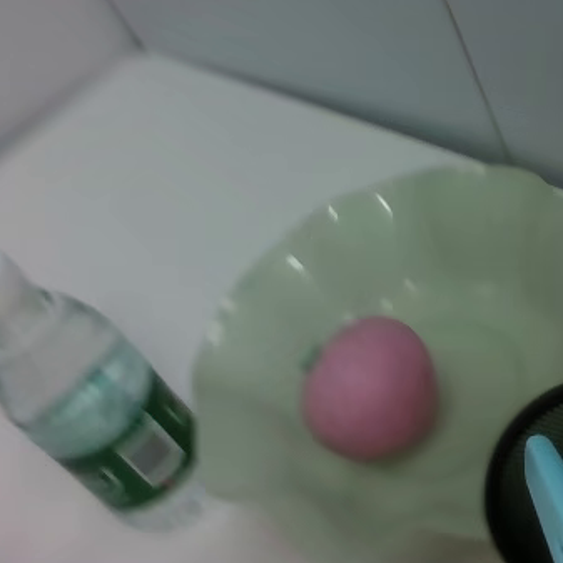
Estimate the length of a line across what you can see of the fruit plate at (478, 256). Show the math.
Physical size ~ 20.5 cm
Edges: (277, 525), (529, 174)
Size in the image = sqrt((529 - 277)**2 + (525 - 174)**2) = 432 px
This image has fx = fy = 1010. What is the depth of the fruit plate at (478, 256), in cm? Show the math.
Depth = focal length * physical size / size in the image = 1010 * 20.5 / 432 = 47.9 cm
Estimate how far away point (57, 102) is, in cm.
86.1
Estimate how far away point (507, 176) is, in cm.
51.1
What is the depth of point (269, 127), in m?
0.72
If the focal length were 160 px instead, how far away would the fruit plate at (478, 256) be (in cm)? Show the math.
Depth = focal length * physical size / size in the image = 160 * 20.5 / 432 = 7.6 cm
